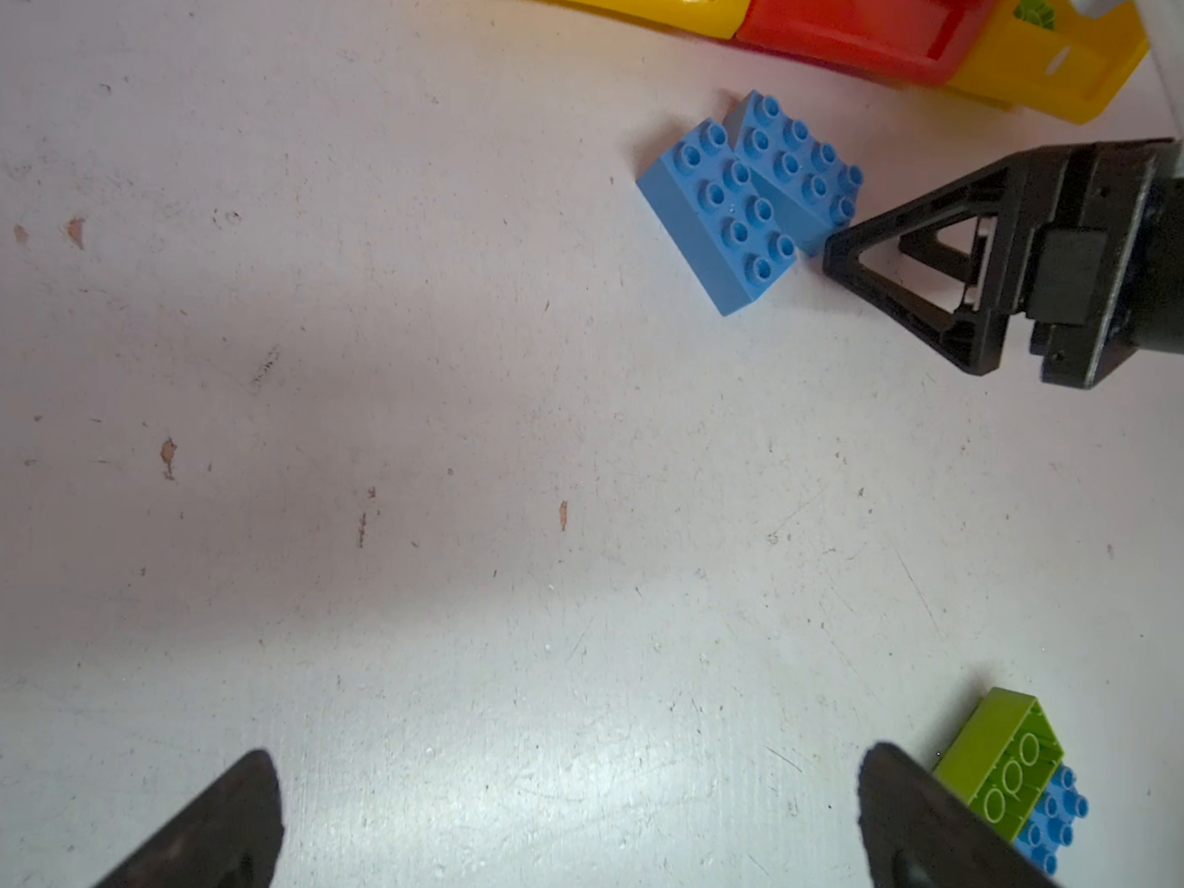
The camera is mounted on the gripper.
If a robot sorting these two by position mixed up its rule and ordered them left-to-right instead of right-to-left, which comes first, the studs-up blue brick @ (702, 196) or the blue lego @ (1064, 806)?
the studs-up blue brick
If we want the studs-up blue brick @ (702, 196) and the blue lego @ (1064, 806) less likely to touch, which way should the studs-up blue brick @ (702, 196) be nudged sideways in the picture, left or right?
left
